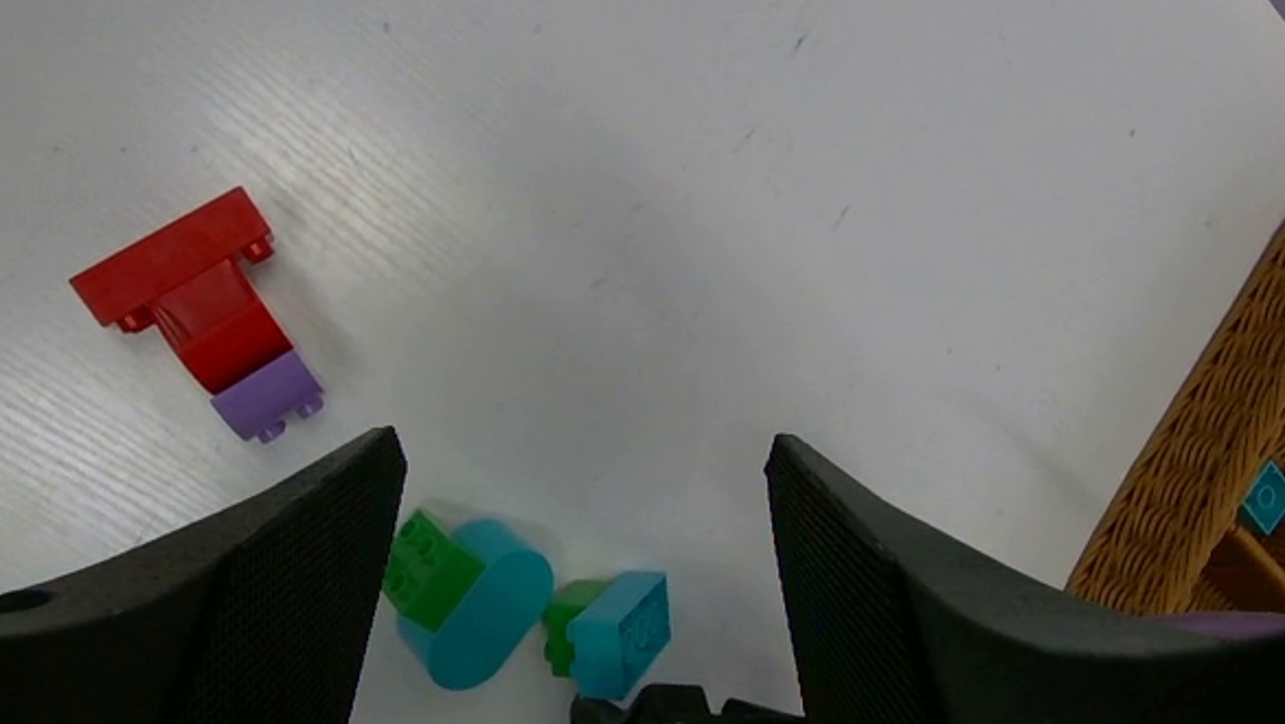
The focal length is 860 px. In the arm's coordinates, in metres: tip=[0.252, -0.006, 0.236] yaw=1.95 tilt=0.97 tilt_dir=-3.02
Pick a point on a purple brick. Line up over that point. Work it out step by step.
Purple brick: pixel (255, 404)
Where the gripper would land: (421, 404)
Gap right in the picture ≈ -0.062 m
Gap up in the picture ≈ 0.002 m
Picture right, in the arm's axes = (cos(yaw), sin(yaw)) = (cos(1.95), sin(1.95)) = (-0.370, 0.929)
Picture up, in the arm's axes = (-sin(yaw), cos(yaw)) = (-0.929, -0.370)
Move = gap right * picture right + gap up * picture up = -0.062 * (-0.370, 0.929) + 0.002 * (-0.929, -0.370) = (0.021, -0.058) m
New position = tip + move = (0.252, -0.006) + (0.021, -0.058) = (0.273, -0.064) m
Length of the move = sqrt(0.021^2 + (-0.058)^2) = 0.062 m
Lined up before moving (within 0.02 m)? 0.062 >= 0.02, so no
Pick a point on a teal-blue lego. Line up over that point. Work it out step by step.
Teal-blue lego: pixel (621, 632)
Where the gripper would land: (421, 404)
Gap right in the picture ≈ 0.075 m
Gap up in the picture ≈ -0.090 m
Picture right, in the arm's axes = (cos(yaw), sin(yaw)) = (cos(1.95), sin(1.95)) = (-0.370, 0.929)
Picture up, in the arm's axes = (-sin(yaw), cos(yaw)) = (-0.929, -0.370)
Move = gap right * picture right + gap up * picture up = 0.075 * (-0.370, 0.929) + (-0.090) * (-0.929, -0.370) = (0.056, 0.103) m
New position = tip + move = (0.252, -0.006) + (0.056, 0.103) = (0.308, 0.097) m
Length of the move = sqrt(0.056^2 + 0.103^2) = 0.117 m
Lined up before moving (within 0.02 m)? 0.117 >= 0.02, so no
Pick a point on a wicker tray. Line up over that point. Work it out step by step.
Wicker tray: pixel (1172, 547)
Where the gripper would land: (421, 404)
Gap right in the picture ≈ 0.381 m
Gap up in the picture ≈ -0.074 m
Picture right, in the arm's axes = (cos(yaw), sin(yaw)) = (cos(1.95), sin(1.95)) = (-0.370, 0.929)
Picture up, in the arm's axes = (-sin(yaw), cos(yaw)) = (-0.929, -0.370)
Move = gap right * picture right + gap up * picture up = 0.381 * (-0.370, 0.929) + (-0.074) * (-0.929, -0.370) = (-0.072, 0.381) m
New position = tip + move = (0.252, -0.006) + (-0.072, 0.381) = (0.180, 0.375) m
Length of the move = sqrt((-0.072)^2 + 0.381^2) = 0.388 m
Lined up before moving (within 0.02 m)? 0.388 >= 0.02, so no
